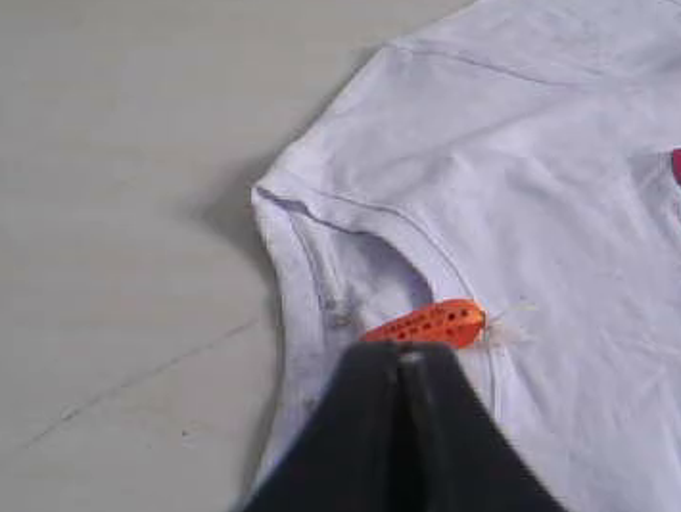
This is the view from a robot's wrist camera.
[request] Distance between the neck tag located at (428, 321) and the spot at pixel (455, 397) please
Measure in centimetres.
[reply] 24.7 centimeters.
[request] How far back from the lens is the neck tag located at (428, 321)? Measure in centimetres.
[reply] 34.7 centimeters.
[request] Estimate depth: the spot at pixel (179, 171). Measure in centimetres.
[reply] 44.1 centimeters.
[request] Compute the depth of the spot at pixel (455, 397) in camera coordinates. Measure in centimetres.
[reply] 10.0 centimeters.
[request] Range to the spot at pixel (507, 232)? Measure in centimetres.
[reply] 41.2 centimeters.
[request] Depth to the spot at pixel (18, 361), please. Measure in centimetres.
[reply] 35.5 centimeters.
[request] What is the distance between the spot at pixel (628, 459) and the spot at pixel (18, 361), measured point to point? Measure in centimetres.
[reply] 21.8 centimeters.
